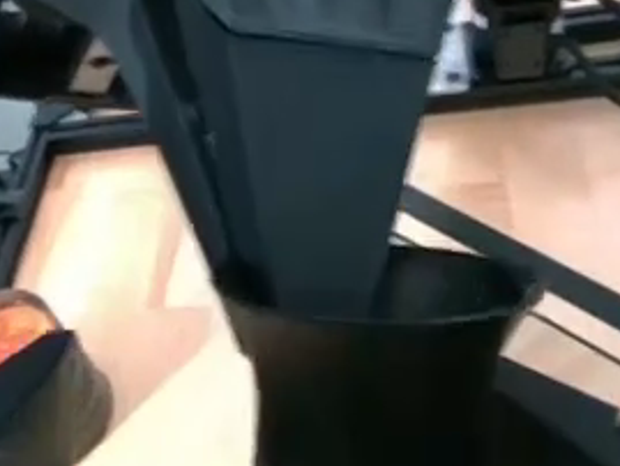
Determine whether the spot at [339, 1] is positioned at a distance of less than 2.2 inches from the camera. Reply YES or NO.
NO.

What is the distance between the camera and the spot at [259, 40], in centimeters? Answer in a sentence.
Relative to the camera, the spot at [259, 40] sits at a depth of 8.4 centimeters.

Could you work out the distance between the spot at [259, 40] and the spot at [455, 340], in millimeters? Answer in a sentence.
The Euclidean distance from the spot at [259, 40] to the spot at [455, 340] measures 39 millimeters.

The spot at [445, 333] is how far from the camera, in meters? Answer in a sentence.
From where the picture was taken, the spot at [445, 333] is about 0.069 meters away.

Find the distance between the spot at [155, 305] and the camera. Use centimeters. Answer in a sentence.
Looking through the camera, the spot at [155, 305] is about 50.0 centimeters away.

